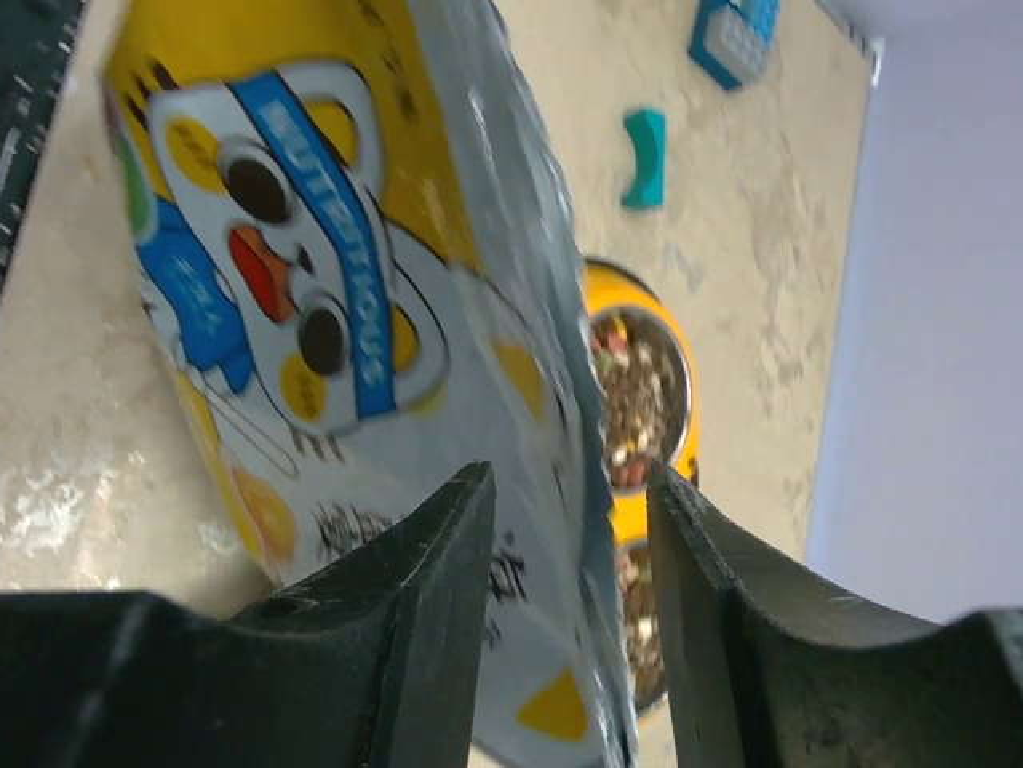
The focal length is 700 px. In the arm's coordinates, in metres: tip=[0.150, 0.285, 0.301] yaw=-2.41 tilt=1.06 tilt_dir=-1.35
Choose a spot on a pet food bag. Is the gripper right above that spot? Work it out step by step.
Pet food bag: pixel (349, 192)
Going straight down, the gripper lands at: (546, 513)
Gap right in the picture ≈ -0.024 m
Gap up in the picture ≈ 0.081 m
Picture right, in the arm's axes = (cos(yaw), sin(yaw)) = (cos(-2.41), sin(-2.41)) = (-0.744, -0.668)
Picture up, in the arm's axes = (-sin(yaw), cos(yaw)) = (0.668, -0.744)
Move = gap right × picture right + gap up × picture up = -0.024 × (-0.744, -0.668) + 0.081 × (0.668, -0.744) = (0.072, -0.044) m
Target = tip + move = (0.150, 0.285) + (0.072, -0.044) = (0.222, 0.241) m
Length of the move = √(0.072² + (-0.044)²) = 0.084 m
Lined up (within 0.02 m)? 0.084 ≥ 0.02, so no
